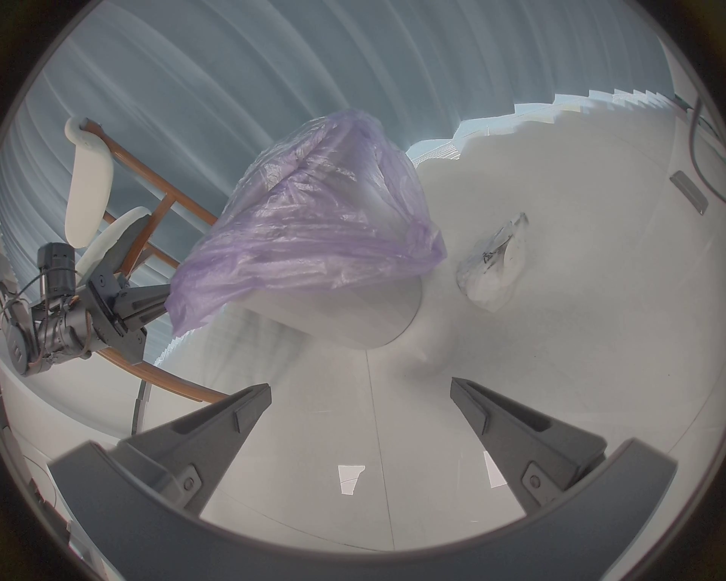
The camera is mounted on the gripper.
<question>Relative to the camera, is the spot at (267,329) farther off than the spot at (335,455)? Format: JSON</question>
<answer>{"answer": true}</answer>
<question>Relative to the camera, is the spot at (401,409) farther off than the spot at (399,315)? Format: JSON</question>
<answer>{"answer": false}</answer>
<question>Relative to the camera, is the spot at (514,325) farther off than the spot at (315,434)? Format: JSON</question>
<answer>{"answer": false}</answer>
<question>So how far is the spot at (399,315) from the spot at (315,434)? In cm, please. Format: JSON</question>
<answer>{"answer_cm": 20.6}</answer>
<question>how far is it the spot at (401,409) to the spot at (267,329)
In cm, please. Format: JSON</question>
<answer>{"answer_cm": 34.5}</answer>
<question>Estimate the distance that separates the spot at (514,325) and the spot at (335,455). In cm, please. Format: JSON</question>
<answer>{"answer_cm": 27.2}</answer>
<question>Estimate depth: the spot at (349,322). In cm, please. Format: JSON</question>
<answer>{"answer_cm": 21.7}</answer>
